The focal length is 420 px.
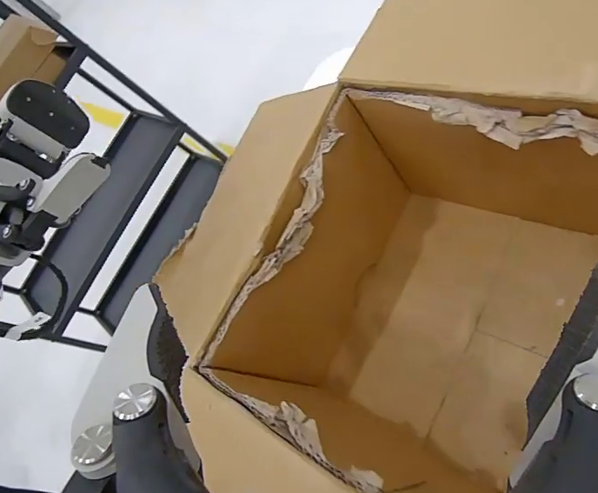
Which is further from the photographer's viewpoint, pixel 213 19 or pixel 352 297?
pixel 213 19

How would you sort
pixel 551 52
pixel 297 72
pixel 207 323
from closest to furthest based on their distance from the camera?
pixel 551 52
pixel 207 323
pixel 297 72

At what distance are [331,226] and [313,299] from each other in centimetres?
6.4

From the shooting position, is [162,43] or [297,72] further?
[162,43]

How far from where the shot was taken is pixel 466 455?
30.8 centimetres

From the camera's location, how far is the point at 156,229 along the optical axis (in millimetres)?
1693

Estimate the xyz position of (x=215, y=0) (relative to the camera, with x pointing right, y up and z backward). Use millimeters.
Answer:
(-460, 1309, -2359)

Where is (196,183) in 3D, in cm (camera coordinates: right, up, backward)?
(-40.0, 23.1, -169.0)

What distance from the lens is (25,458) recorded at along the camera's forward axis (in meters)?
1.78

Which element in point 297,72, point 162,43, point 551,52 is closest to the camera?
point 551,52

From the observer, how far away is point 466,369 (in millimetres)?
334

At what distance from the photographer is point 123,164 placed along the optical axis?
56.48 inches

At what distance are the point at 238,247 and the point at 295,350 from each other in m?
0.10

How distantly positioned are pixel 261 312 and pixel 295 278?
0.04 meters

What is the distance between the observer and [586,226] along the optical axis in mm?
303

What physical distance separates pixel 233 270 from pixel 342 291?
117 millimetres

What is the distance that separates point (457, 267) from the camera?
372mm

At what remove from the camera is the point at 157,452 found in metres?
0.08

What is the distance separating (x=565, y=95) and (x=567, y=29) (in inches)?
1.88

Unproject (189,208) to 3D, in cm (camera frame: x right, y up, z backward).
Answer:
(-41.6, 13.2, -165.5)

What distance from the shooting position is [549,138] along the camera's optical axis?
0.23 m

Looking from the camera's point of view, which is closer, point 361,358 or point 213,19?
point 361,358

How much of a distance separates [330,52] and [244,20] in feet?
2.21
